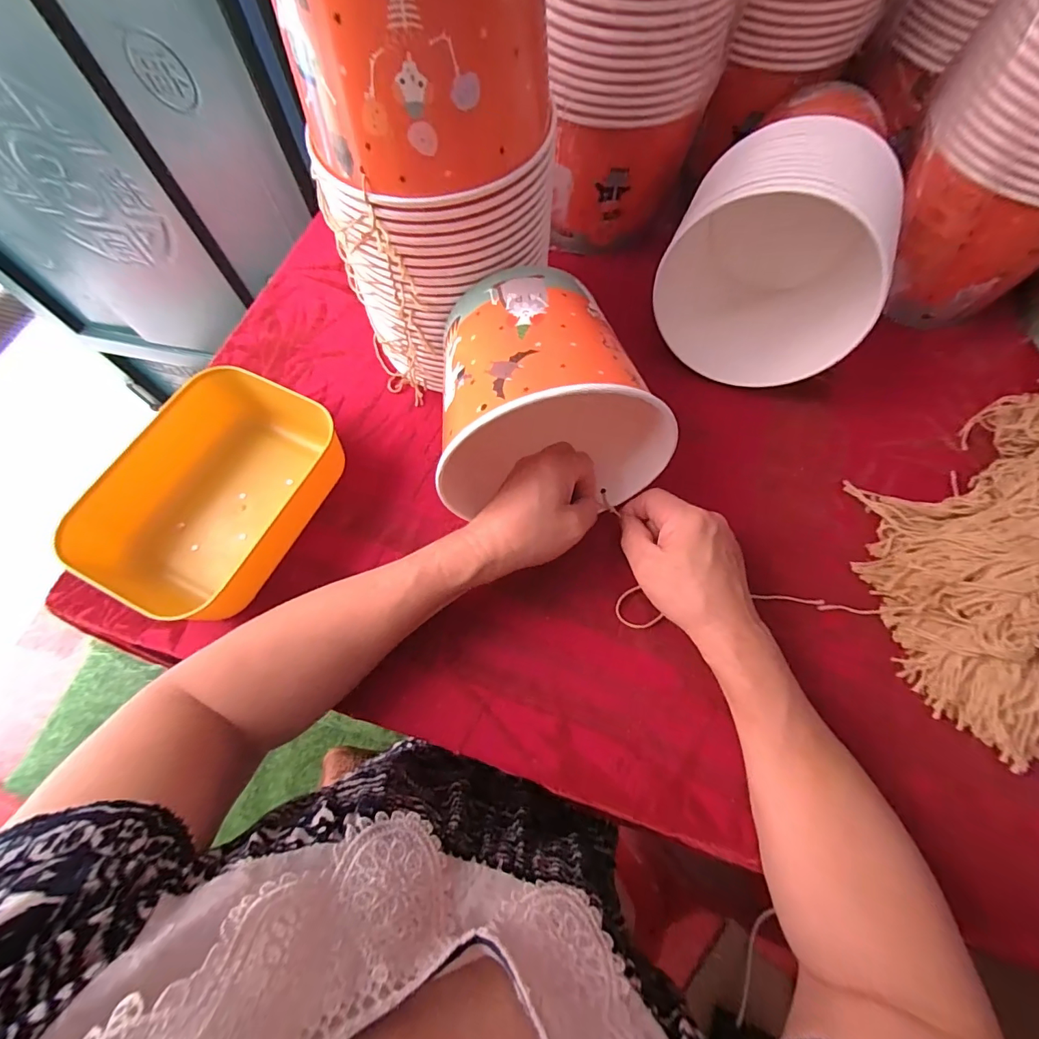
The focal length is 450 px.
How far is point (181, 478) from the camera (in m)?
0.338
